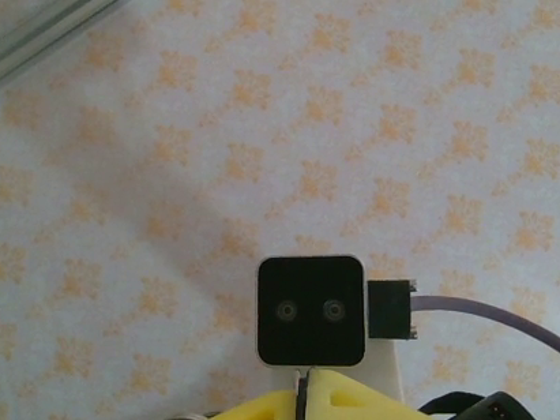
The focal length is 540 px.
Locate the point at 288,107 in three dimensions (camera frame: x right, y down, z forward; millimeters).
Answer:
(11, -129, 671)

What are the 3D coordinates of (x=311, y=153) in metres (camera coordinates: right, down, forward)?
(0.040, -0.071, 0.671)

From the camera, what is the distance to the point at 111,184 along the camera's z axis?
0.664m

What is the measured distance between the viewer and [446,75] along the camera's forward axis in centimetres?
67.4

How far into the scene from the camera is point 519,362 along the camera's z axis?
0.669m

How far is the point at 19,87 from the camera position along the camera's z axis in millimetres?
662

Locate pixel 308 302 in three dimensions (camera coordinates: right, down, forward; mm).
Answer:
(11, 35, 206)

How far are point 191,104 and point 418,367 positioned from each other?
43.4 centimetres

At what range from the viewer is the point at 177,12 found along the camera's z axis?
2.197ft

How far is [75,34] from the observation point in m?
0.662

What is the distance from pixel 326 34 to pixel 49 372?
0.539m

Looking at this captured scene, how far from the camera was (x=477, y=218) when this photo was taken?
67.1cm

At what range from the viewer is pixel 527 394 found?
66.9 centimetres

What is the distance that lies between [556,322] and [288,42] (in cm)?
49.1

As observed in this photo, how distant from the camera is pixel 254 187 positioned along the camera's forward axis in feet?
2.193

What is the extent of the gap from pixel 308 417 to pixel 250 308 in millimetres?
597

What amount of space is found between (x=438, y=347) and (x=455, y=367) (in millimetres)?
34

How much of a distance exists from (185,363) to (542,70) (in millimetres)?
583
